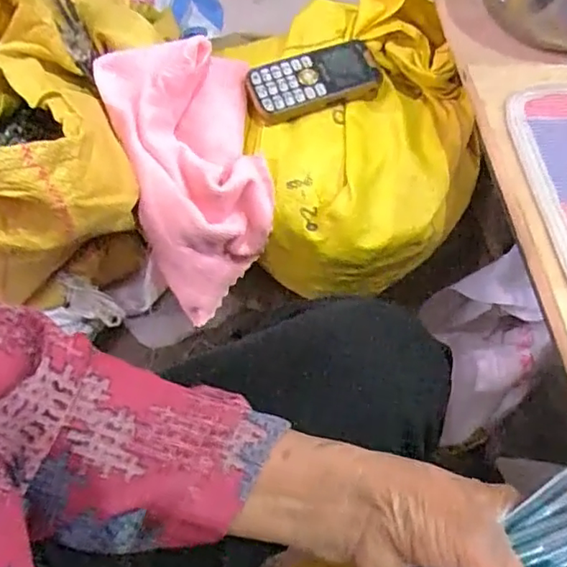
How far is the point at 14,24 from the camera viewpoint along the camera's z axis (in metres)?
0.49

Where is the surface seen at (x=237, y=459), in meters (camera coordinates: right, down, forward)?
(-0.024, 0.093, 0.318)

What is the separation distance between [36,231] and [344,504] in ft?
0.85

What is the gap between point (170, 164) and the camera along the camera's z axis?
1.624ft

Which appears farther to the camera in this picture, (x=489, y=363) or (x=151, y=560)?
(x=489, y=363)

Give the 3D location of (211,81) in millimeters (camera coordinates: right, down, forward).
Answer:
(-64, -181, 504)

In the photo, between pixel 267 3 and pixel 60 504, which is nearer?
pixel 60 504

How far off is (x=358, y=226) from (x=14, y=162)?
27.9cm

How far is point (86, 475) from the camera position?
330 millimetres

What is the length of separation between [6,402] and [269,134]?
0.32m

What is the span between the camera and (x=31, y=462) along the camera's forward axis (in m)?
0.33

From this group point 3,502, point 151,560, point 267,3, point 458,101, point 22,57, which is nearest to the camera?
point 3,502

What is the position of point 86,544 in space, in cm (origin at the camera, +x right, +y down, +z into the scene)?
(-10.8, 14.4, 34.0)

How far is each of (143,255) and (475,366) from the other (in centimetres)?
37.7

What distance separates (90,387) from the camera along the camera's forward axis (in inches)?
13.60

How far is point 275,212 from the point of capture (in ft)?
1.69

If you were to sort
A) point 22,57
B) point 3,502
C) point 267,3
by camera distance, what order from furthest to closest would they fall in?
point 267,3 → point 22,57 → point 3,502

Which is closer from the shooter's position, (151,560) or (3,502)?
(3,502)

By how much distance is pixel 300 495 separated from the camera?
1.020 feet

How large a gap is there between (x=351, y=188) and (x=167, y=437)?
0.890ft

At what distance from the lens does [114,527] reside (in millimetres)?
332

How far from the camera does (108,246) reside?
609 mm

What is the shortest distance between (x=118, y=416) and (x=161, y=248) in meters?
0.20
